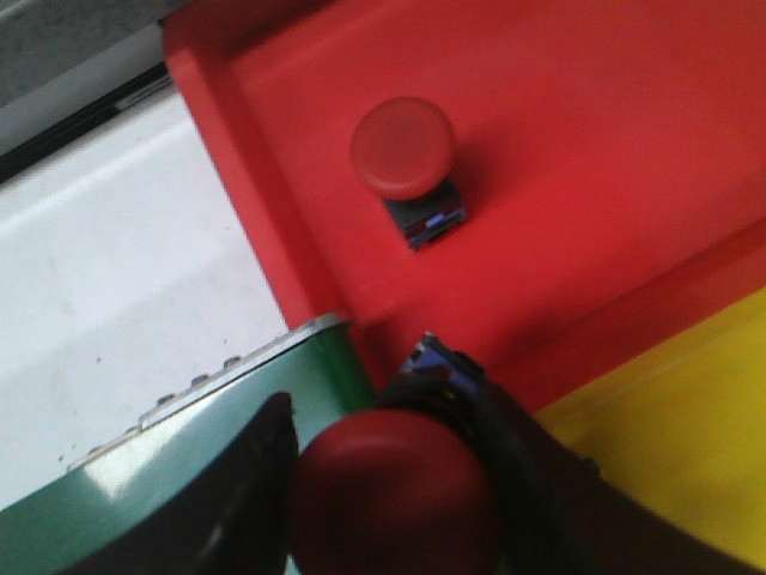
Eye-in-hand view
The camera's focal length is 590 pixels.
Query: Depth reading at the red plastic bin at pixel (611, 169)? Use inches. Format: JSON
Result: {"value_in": 10.6}
